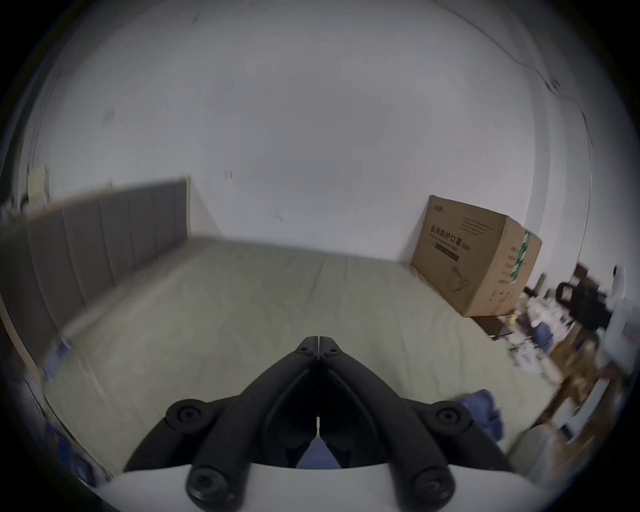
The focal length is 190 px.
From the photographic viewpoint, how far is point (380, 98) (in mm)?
819

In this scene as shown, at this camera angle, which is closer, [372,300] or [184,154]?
[372,300]

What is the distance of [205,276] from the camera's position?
2.114ft

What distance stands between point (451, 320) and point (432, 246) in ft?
1.700

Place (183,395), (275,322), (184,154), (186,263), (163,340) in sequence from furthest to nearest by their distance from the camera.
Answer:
(184,154), (186,263), (275,322), (163,340), (183,395)

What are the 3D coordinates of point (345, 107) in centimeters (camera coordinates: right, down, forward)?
(14.1, -83.9, 84.3)

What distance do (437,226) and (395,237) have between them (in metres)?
0.281

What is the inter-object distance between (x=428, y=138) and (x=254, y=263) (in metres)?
1.251

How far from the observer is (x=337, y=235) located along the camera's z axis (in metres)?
1.134

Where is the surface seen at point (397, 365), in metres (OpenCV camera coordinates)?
(0.207, 0.291, 0.426)

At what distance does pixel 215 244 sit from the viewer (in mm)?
954

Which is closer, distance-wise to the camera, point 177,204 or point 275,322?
point 275,322

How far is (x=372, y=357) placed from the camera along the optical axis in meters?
0.447

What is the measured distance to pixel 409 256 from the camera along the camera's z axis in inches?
48.43

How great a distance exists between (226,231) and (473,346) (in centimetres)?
137.4

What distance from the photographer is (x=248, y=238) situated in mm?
1101

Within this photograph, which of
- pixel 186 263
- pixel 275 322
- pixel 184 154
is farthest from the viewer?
pixel 184 154

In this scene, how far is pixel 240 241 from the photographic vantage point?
106.0 centimetres

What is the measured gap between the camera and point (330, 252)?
3.743ft

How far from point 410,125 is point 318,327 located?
1202 millimetres

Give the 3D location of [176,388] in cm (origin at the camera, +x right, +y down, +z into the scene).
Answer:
(-28.8, 26.5, 24.4)

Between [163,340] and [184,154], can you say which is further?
[184,154]

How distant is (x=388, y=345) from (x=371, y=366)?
0.105 metres
